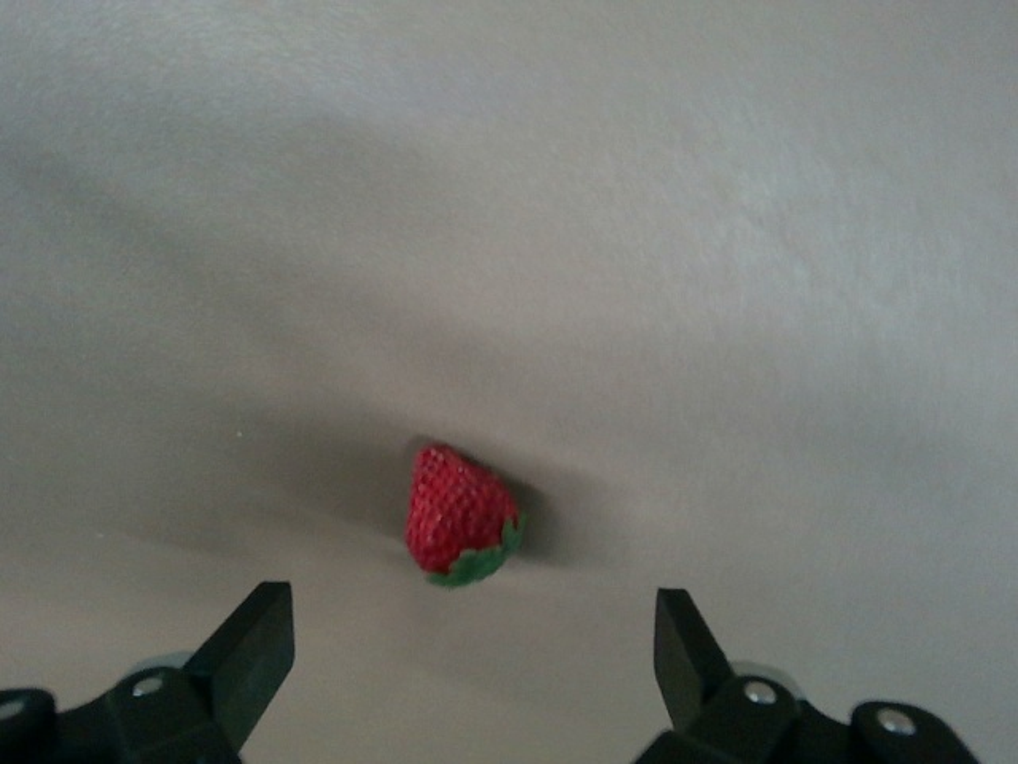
Q1. Give me the width of the strawberry, please. [centimeters] Return JSON.
A1. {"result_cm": 3.0}

